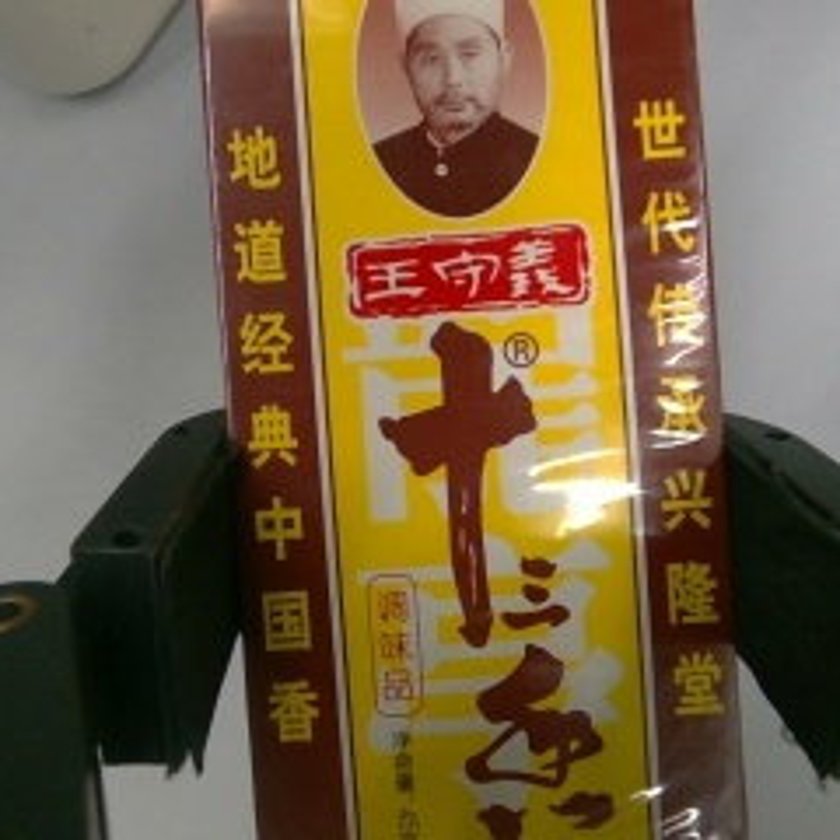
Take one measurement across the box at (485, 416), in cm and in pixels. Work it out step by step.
Physical span: about 5.0 cm
Opposite edges: (236, 435), (718, 400)
Span in the image = sqrt((718 - 236)^2 + (435 - 400)^2) = 483 px
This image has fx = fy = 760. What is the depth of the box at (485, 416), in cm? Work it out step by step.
Distance = focal length * physical span / span in the image = 760 * 5.0 / 483 = 7.9 cm
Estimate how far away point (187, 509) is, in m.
0.069
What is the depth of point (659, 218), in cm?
7.8
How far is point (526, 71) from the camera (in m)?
0.077
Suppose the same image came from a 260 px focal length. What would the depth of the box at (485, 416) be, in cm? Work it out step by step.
Distance = focal length * physical span / span in the image = 260 * 5.0 / 483 = 2.7 cm
